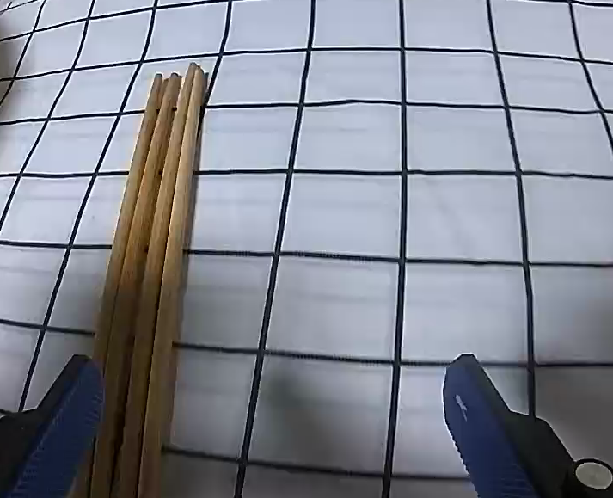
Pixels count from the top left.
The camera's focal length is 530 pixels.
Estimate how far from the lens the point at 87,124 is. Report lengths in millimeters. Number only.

254

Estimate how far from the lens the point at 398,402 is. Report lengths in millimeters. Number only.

169

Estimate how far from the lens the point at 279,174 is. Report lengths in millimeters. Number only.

220

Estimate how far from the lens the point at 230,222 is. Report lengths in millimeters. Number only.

212

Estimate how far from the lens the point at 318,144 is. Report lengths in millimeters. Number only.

225

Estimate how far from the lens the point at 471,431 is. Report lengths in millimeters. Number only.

99

